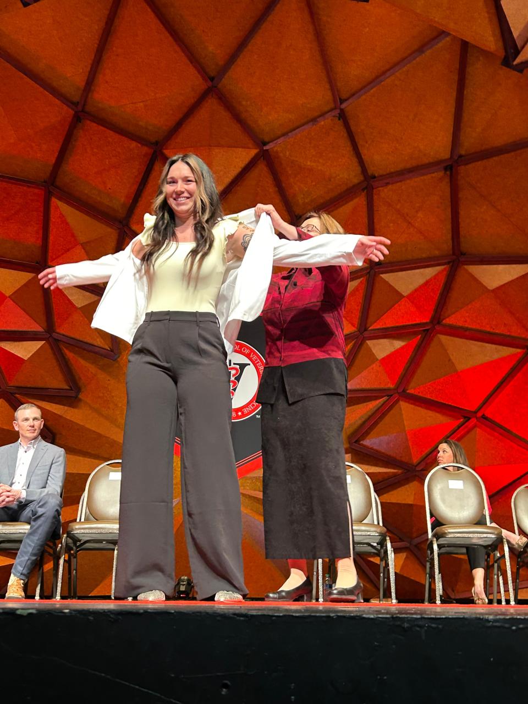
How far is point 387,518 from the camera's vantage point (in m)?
8.84

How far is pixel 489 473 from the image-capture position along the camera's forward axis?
28.8 feet

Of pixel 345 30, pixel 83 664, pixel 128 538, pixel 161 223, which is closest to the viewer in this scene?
pixel 83 664

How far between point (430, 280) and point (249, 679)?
7.82 m

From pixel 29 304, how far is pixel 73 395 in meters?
1.22

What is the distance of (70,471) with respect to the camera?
27.6ft

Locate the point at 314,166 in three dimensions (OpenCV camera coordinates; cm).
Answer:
(61, -223, 838)

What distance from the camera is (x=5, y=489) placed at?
16.8ft

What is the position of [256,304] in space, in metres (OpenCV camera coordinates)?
(-0.03, -0.19, 2.77)

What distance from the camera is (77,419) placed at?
28.0 feet

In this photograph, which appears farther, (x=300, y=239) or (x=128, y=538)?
(x=300, y=239)

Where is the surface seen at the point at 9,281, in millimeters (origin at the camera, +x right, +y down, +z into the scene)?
(-3075, -846, 8406)

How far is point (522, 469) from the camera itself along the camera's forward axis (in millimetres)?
8703

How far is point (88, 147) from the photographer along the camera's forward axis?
806 centimetres

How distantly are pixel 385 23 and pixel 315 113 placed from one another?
4.00ft

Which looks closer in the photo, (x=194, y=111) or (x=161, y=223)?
(x=161, y=223)

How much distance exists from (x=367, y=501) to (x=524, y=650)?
5.07 meters

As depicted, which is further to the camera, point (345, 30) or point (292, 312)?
point (345, 30)

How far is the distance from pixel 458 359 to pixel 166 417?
22.8ft

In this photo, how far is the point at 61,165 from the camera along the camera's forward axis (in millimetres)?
8148

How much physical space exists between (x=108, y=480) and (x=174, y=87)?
14.4ft

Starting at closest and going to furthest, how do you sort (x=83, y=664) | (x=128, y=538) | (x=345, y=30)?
(x=83, y=664) < (x=128, y=538) < (x=345, y=30)

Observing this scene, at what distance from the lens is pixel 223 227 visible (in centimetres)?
281
